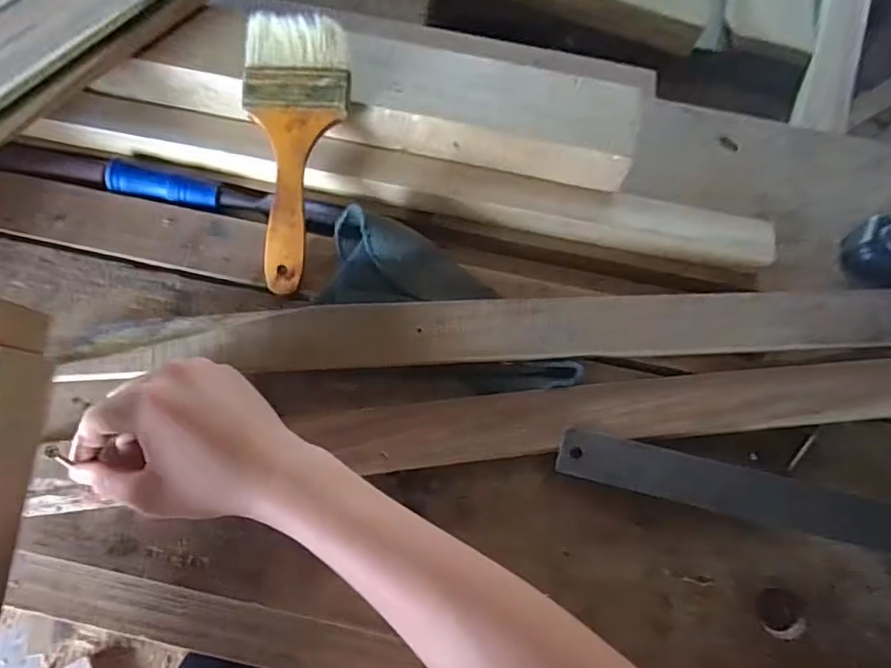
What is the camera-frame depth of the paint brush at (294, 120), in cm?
37.8
